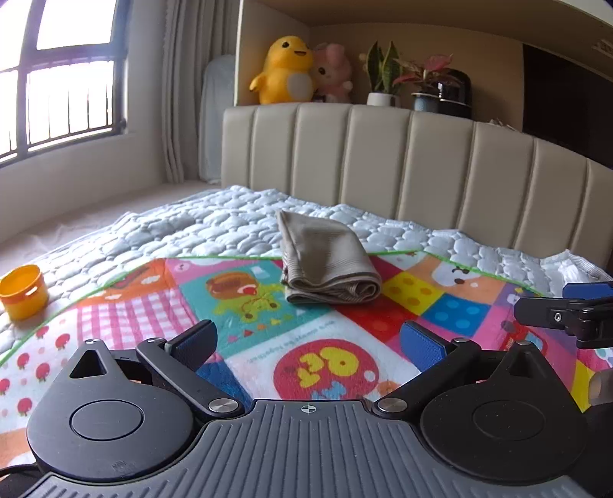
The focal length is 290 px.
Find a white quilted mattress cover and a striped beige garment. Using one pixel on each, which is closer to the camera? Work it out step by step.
White quilted mattress cover: at (233, 220), depth ≈ 76.8 cm
Striped beige garment: at (326, 263), depth ≈ 48.0 cm
Depths: 48.0 < 76.8
Answer: striped beige garment
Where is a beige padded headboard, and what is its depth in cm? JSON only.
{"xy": [512, 189], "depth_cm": 63.2}
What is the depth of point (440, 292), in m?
0.498
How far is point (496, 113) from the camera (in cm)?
96.7
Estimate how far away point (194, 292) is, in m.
0.463
